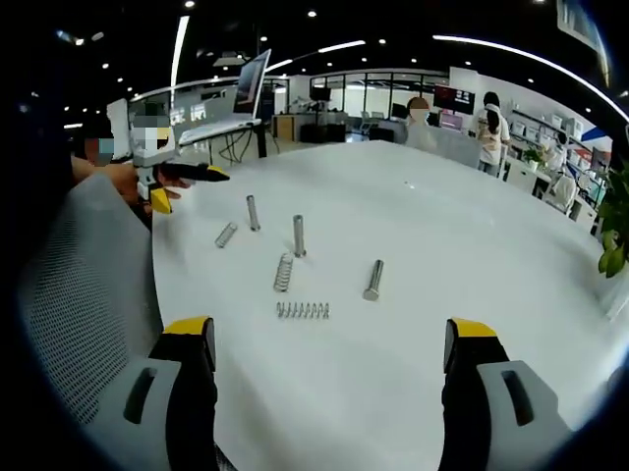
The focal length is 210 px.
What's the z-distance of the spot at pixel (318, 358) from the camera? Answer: Looks like 15.9cm.
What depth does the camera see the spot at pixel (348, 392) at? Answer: Looks like 13.2cm.
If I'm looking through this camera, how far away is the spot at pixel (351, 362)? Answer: Somewhere near 15.5cm.
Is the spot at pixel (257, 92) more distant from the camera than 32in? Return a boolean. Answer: false
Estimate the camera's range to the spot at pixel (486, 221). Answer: It's roughly 36.9cm from the lens.
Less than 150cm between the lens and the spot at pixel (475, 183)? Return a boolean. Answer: true
